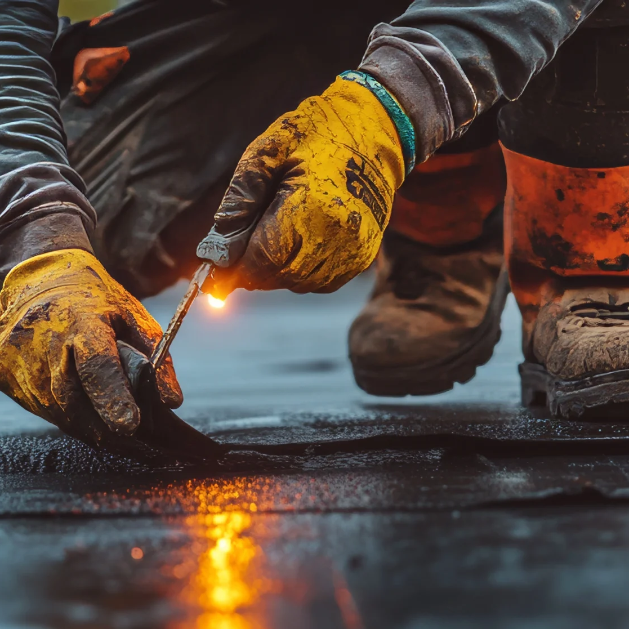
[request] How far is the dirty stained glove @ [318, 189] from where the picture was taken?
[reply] Around 1.62 m
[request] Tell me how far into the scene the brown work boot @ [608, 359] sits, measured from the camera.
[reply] Around 1.85 m
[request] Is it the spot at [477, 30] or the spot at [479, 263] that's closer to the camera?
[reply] The spot at [477, 30]
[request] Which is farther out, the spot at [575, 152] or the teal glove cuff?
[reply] The spot at [575, 152]
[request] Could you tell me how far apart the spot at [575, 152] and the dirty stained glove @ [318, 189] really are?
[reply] Around 0.45 m
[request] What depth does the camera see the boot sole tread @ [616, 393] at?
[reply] Around 1.84 m
